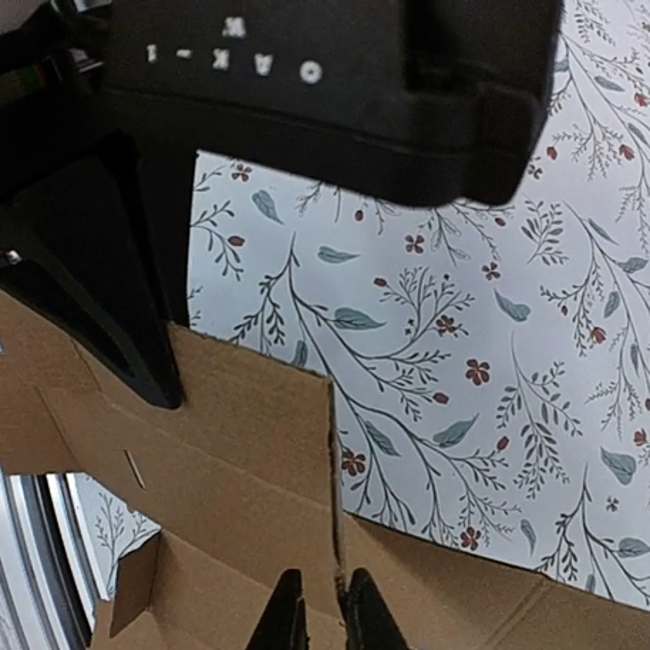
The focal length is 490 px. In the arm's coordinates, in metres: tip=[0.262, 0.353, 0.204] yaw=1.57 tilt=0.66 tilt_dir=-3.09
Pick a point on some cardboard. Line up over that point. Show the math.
Cardboard: pixel (233, 470)
Going straight down, the gripper lands at: (338, 499)
Gap right in the image ~ -0.029 m
Gap up in the image ~ 0.025 m
Image right, in the arm's axes = (cos(yaw), sin(yaw)) = (cos(1.57), sin(1.57)) = (0.001, 1.000)
Image up, in the arm's axes = (-sin(yaw), cos(yaw)) = (-1.000, 0.001)
Move = gap right * image right + gap up * image up = -0.029 * (0.001, 1.000) + 0.025 * (-1.000, 0.001) = (-0.025, -0.029) m
Goal = tip + move = (0.262, 0.353) + (-0.025, -0.029) = (0.237, 0.324) m
Length of the move = sqrt((-0.025)**2 + (-0.029)**2) = 0.038 m
Lined up to begin with (within 0.02 m)? 0.038 >= 0.02, so no
